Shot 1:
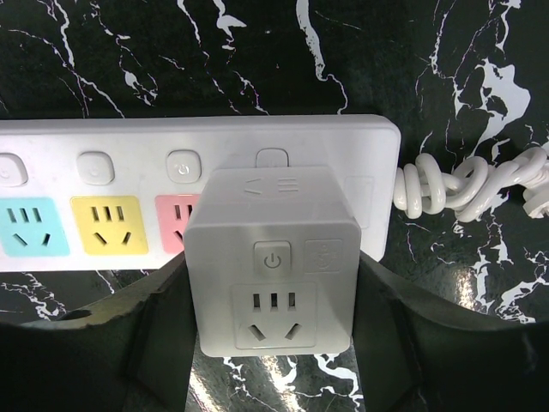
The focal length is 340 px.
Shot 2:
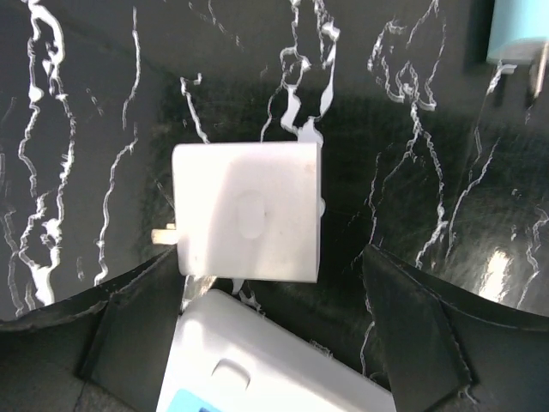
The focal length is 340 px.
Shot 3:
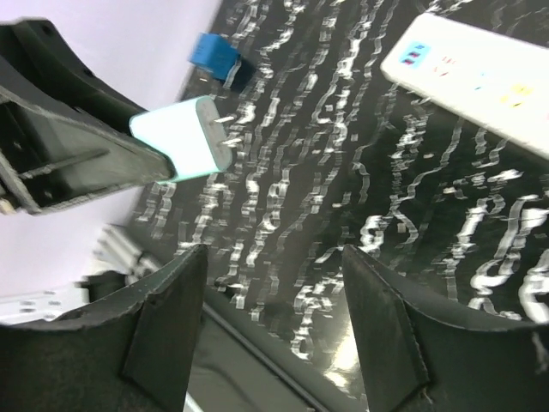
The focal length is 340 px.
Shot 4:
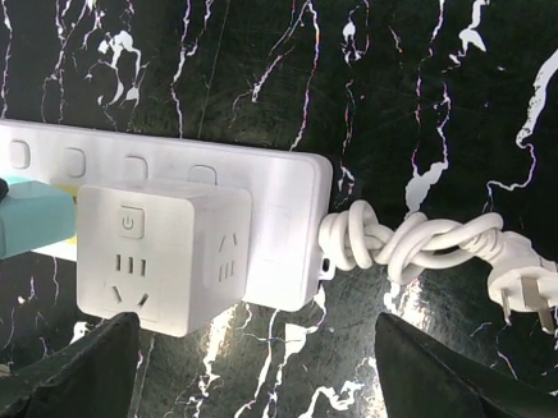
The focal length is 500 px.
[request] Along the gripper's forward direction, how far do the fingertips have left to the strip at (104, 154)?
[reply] Still 14.3 cm.
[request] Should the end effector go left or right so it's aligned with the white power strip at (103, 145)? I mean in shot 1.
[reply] Going by the photo, left.
